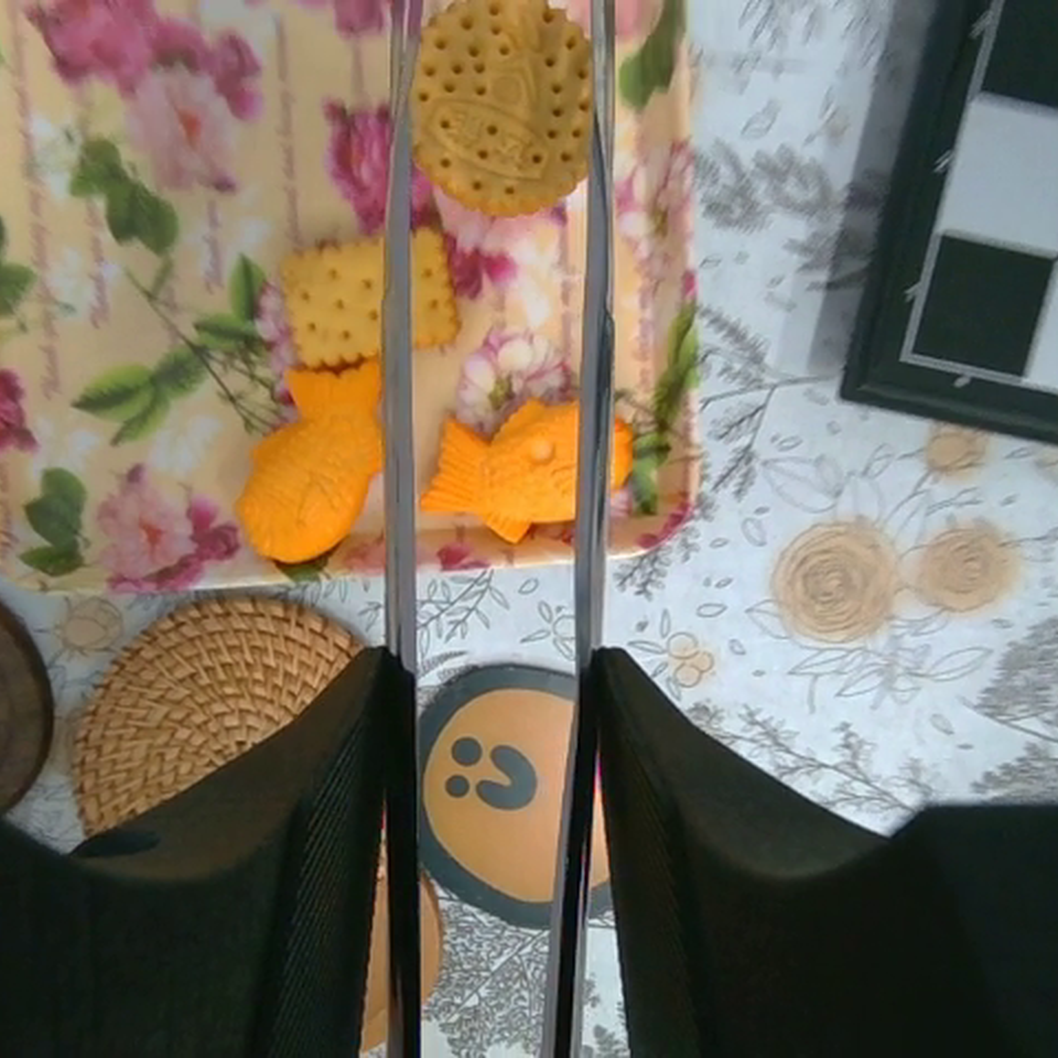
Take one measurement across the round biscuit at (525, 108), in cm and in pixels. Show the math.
Actual size: about 3.6 cm
Edge pixels: (411, 108), (589, 108)
Size in the image = 589 - 411 = 178 px
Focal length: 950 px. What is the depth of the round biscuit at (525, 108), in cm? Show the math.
Depth = focal length * actual size / size in the image = 950 * 3.6 / 178 = 19.2 cm
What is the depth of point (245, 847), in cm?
6.8
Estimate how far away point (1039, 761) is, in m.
0.307
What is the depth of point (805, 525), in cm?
29.3
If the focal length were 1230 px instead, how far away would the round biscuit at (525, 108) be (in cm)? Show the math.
Depth = focal length * actual size / size in the image = 1230 * 3.6 / 178 = 24.9 cm
